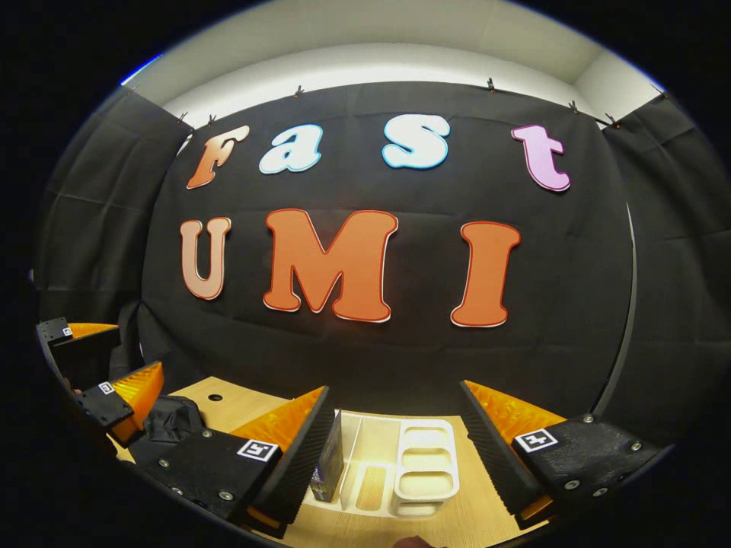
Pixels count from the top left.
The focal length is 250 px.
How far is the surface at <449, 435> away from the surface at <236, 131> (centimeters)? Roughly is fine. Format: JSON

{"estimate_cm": 132}

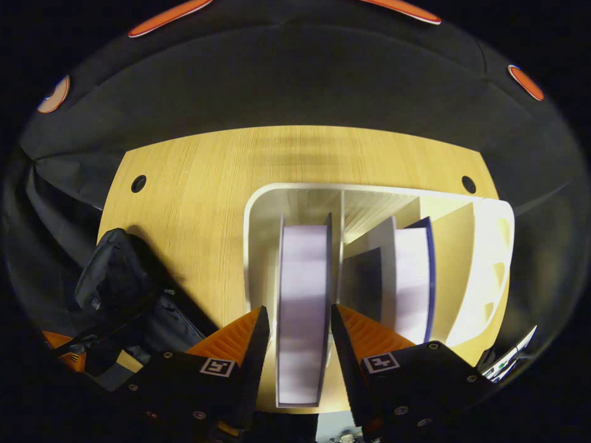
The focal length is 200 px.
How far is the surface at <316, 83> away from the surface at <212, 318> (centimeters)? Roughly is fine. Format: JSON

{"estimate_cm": 52}

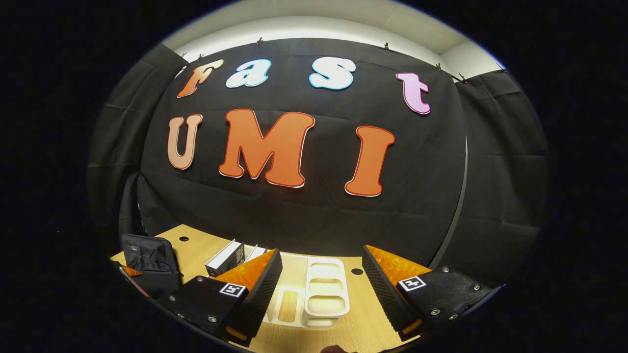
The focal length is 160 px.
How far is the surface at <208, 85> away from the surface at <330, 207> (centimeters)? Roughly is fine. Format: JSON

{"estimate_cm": 94}

